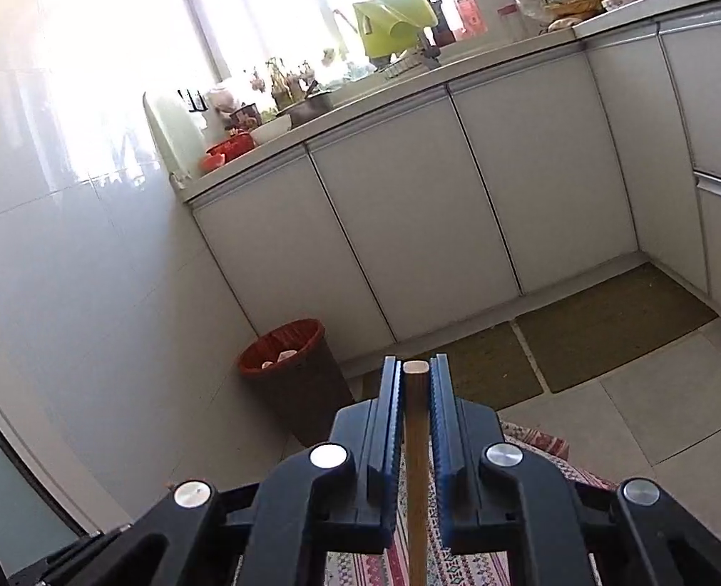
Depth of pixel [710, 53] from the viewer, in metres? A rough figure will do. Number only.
0.46
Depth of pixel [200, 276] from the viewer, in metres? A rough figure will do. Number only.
1.16
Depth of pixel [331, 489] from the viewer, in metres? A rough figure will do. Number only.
0.08
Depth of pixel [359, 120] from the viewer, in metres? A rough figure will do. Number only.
1.07
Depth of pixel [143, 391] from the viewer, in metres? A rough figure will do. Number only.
0.79
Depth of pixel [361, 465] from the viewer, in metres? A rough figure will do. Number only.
0.08
